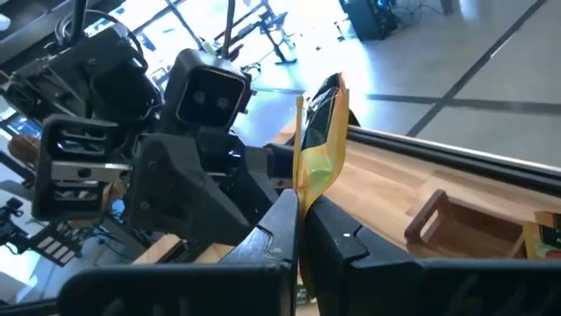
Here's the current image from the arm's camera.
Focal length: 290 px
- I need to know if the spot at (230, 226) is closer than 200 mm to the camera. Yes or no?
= Yes
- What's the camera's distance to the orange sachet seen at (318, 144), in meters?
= 0.104
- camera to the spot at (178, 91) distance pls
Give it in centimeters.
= 19.6
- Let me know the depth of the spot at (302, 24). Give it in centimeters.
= 400.3
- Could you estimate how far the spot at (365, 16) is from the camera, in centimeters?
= 315.1
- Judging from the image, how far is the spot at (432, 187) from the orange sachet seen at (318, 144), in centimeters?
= 36.3
